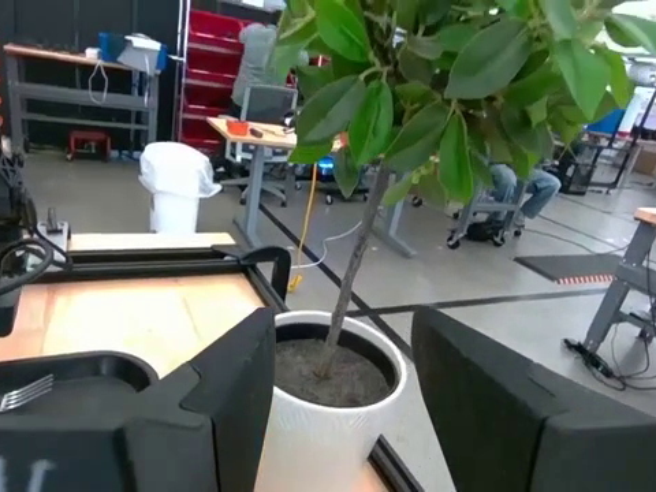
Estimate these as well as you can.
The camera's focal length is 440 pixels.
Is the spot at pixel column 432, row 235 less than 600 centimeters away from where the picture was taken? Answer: yep
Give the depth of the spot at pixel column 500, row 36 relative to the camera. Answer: 19 centimeters
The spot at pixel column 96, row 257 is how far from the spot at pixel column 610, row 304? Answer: 253 centimeters
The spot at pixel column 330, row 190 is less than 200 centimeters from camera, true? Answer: nope
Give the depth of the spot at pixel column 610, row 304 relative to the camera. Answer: 239 centimeters
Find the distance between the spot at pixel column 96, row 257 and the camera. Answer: 67 centimeters
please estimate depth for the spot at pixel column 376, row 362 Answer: 39 centimeters
